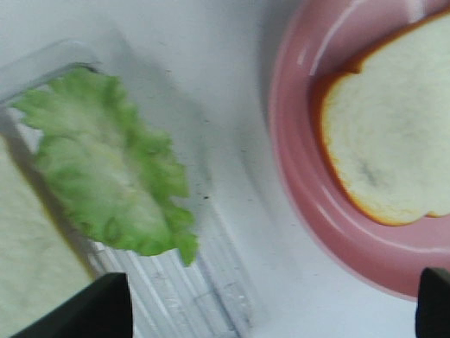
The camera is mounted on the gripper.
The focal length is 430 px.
Sorting the bread slice seen at (440, 130) and the lettuce seen at (107, 177) by pixel x in descending order, which comes first, the lettuce seen at (107, 177) or the bread slice seen at (440, 130)?
(1) the bread slice
(2) the lettuce
Answer:
1
If the bread slice seen at (440, 130) were shoved straight toward the lettuce seen at (107, 177), which way would it slide in the camera's view, right or left?
(1) left
(2) right
Answer:
1
